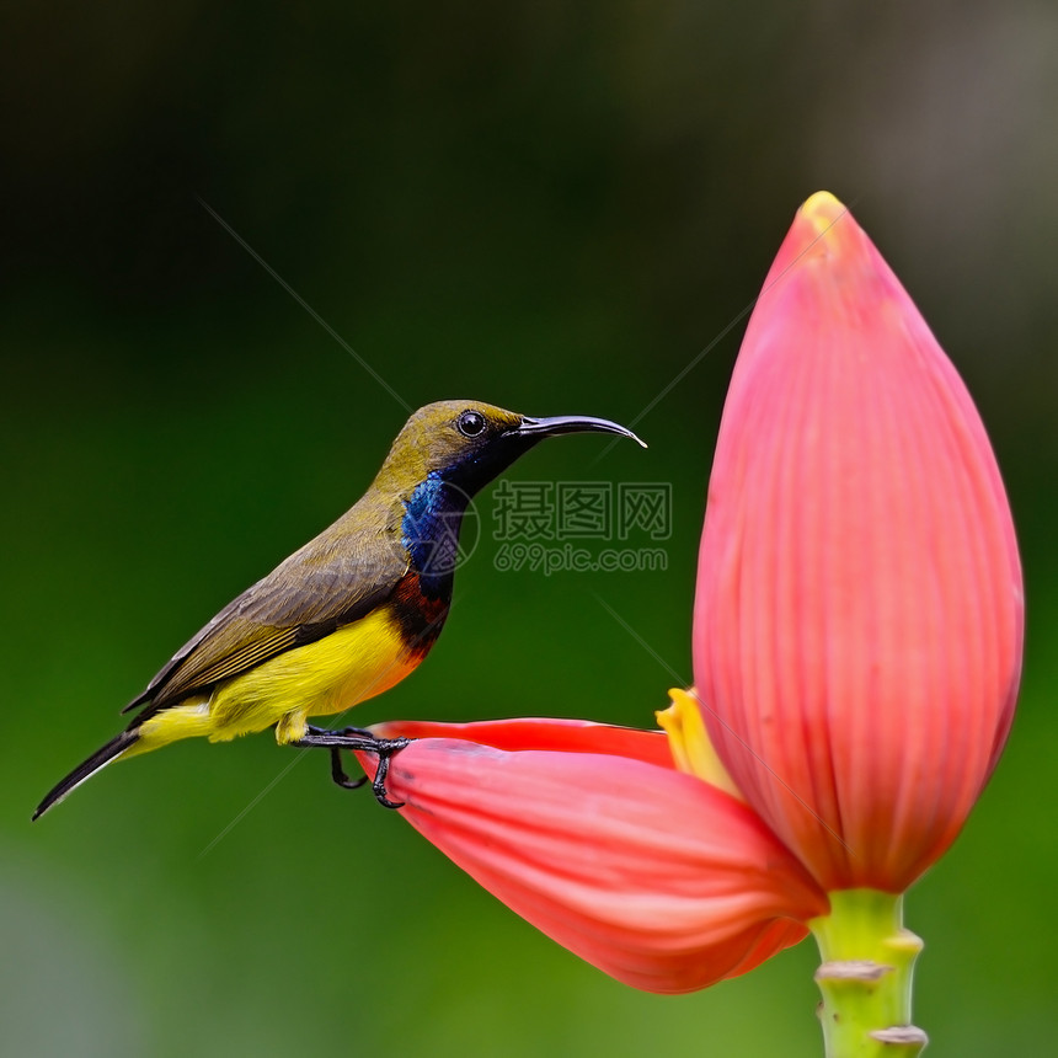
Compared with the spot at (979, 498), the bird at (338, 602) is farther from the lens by 9.5 centimetres.
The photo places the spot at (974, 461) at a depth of 24.3 centimetres.
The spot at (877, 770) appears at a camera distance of 23.9 centimetres.
